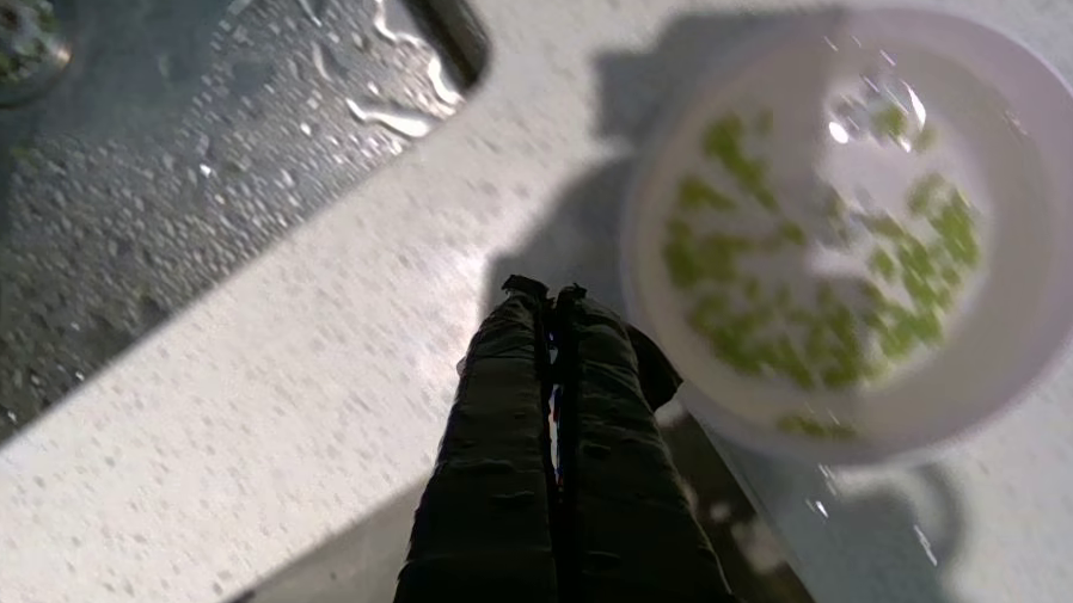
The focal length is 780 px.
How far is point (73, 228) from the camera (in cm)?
53.4
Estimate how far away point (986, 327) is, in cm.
22.3
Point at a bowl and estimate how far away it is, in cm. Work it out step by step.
Position in the image: (868, 203)
Endpoints: (865, 8), (865, 463)
Size in pixels = 463 - 8 = 455 px
True size: about 12.3 cm
Distance = focal length * true size / size in pixels = 780 * 12.3 / 455 = 21.1 cm
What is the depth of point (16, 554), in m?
0.320
